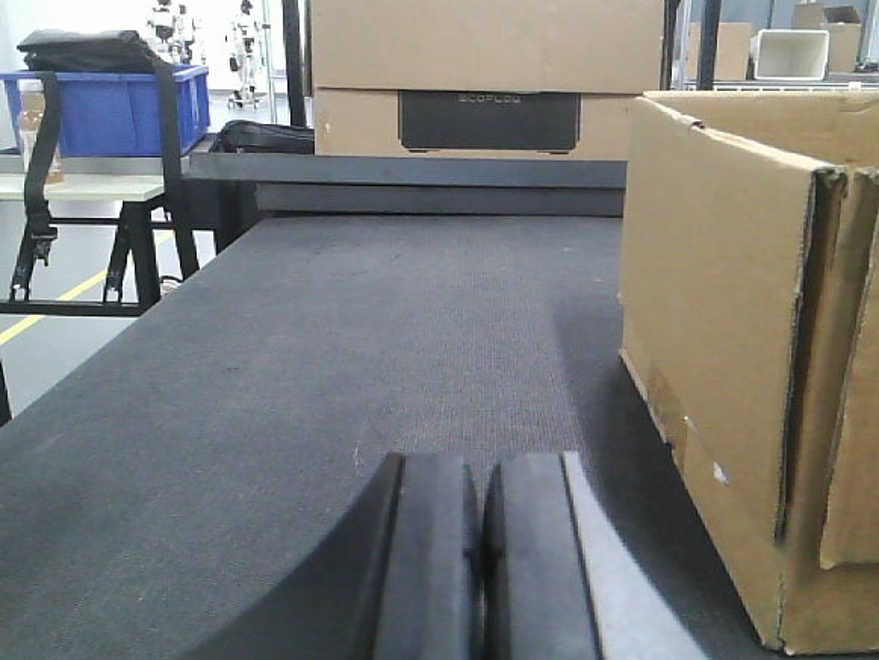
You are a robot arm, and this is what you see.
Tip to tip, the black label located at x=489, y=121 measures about 10 inches.
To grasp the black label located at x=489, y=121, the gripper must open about 3 inches.
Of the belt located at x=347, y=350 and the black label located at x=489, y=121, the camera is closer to the belt.
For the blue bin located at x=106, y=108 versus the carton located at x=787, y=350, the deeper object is the blue bin.
